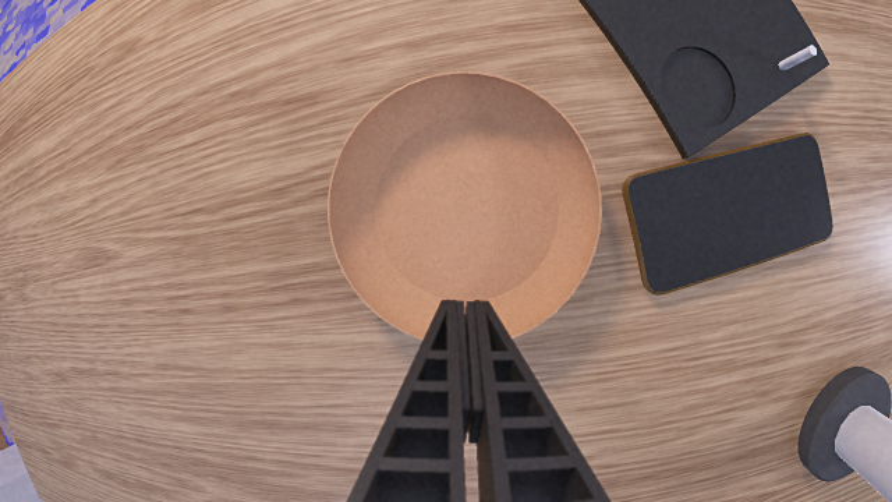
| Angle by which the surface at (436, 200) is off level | 0° |
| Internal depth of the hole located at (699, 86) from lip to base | 0.3 centimeters |
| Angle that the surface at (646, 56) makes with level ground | 0° |
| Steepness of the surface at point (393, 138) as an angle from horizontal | 32° |
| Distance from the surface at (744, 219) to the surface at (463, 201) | 16.8 centimeters |
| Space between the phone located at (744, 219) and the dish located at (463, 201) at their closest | 2.2 centimeters |
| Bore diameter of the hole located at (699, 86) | 4.9 centimeters |
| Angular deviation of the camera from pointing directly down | 10° |
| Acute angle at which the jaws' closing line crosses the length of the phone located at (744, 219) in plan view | 17° |
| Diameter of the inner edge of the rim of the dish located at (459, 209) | 14.3 centimeters |
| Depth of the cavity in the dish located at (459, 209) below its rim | 2.4 centimeters |
